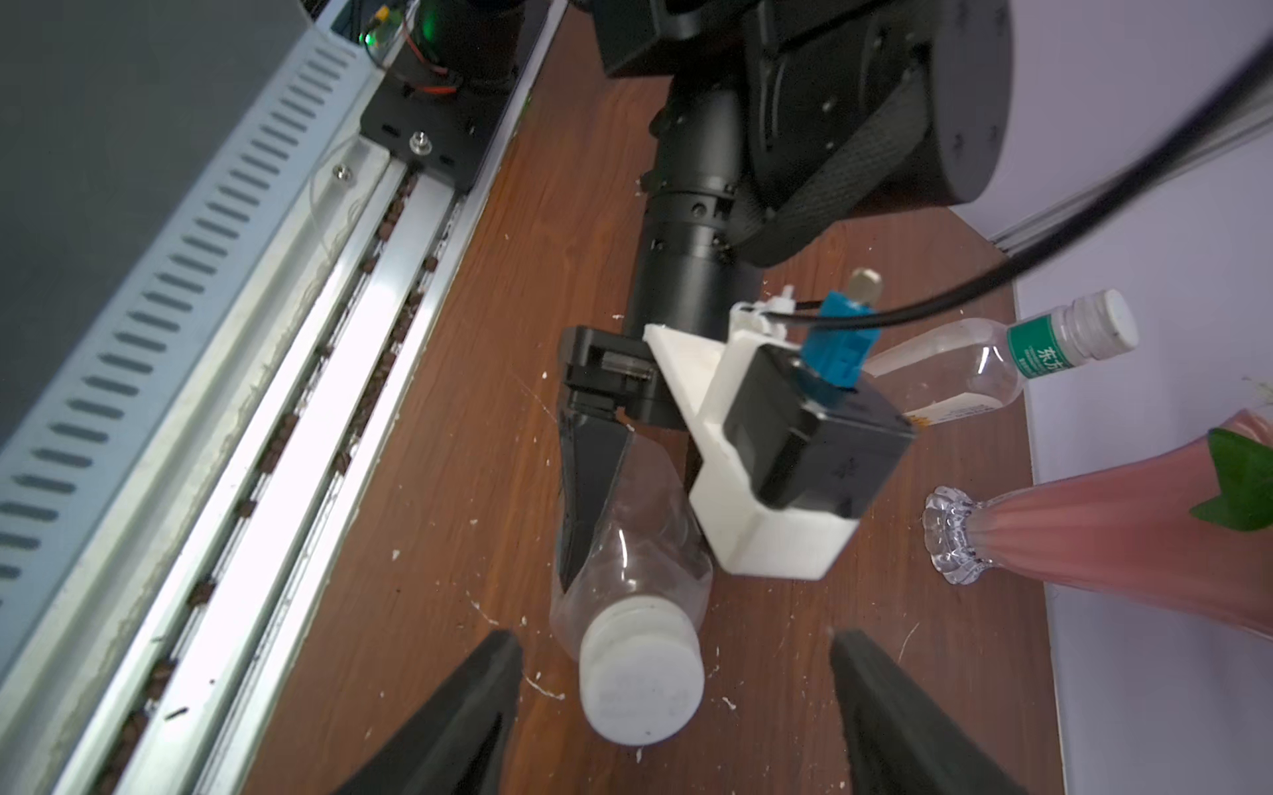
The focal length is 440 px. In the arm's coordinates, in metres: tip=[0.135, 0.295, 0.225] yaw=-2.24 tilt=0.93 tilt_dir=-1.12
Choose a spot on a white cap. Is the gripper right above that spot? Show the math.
White cap: at (638, 652)
Where the gripper would land: (482, 599)
Error right in the image: about 0.021 m
Error up in the image: about -0.007 m
Image right, in the arm's axes = (cos(yaw), sin(yaw)) = (cos(-2.24), sin(-2.24)) = (-0.620, -0.784)
Image up, in the arm's axes = (-sin(yaw), cos(yaw)) = (0.784, -0.620)
Move = error right * image right + error up * image up = 0.021 * (-0.620, -0.784) + (-0.007) * (0.784, -0.620) = (-0.019, -0.012) m
New position = tip + move = (0.135, 0.295) + (-0.019, -0.012) = (0.116, 0.283) m
Distance to move = sqrt((-0.019)^2 + (-0.012)^2) = 0.022 m
Lined up (within 0.02 m)? 0.022 >= 0.02, so no
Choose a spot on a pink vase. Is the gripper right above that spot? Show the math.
Pink vase: at (1102, 531)
Where the gripper would land: (482, 599)
Error right in the image: about 0.399 m
Error up in the image: about 0.043 m
Image right, in the arm's axes = (cos(yaw), sin(yaw)) = (cos(-2.24), sin(-2.24)) = (-0.620, -0.784)
Image up, in the arm's axes = (-sin(yaw), cos(yaw)) = (0.784, -0.620)
Move = error right * image right + error up * image up = 0.399 * (-0.620, -0.784) + 0.043 * (0.784, -0.620) = (-0.214, -0.339) m
New position = tip + move = (0.135, 0.295) + (-0.214, -0.339) = (-0.079, -0.044) m
Distance to move = sqrt((-0.214)^2 + (-0.339)^2) = 0.401 m
Lined up (within 0.02 m)? 0.401 >= 0.02, so no
